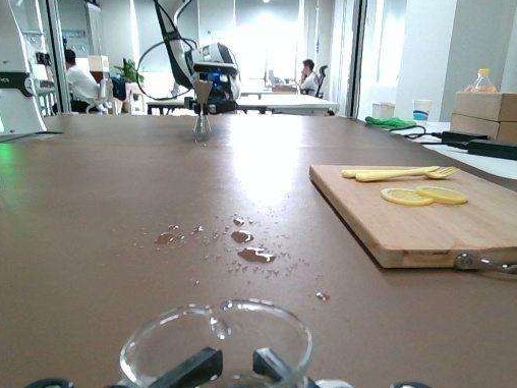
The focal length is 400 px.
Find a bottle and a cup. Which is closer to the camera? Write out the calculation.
Bottle: at (483, 76), depth ≈ 126.2 cm
Cup: at (215, 375), depth ≈ 14.0 cm
Compare the depths: 14.0 < 126.2
Closer to the camera: cup
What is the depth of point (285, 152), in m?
0.828
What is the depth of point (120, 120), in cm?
136.0
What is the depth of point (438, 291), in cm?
28.6
